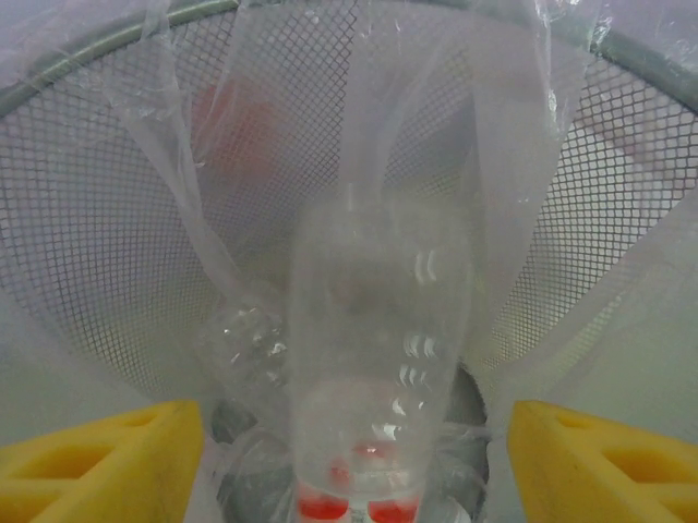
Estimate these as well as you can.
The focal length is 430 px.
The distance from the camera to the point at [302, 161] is 198 mm.
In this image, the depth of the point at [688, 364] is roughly 141 mm.
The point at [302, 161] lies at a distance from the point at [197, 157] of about 46 mm.
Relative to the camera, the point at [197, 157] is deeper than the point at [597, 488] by 113 mm.
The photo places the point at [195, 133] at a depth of 168 mm.
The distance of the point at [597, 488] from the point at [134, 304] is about 174 mm.
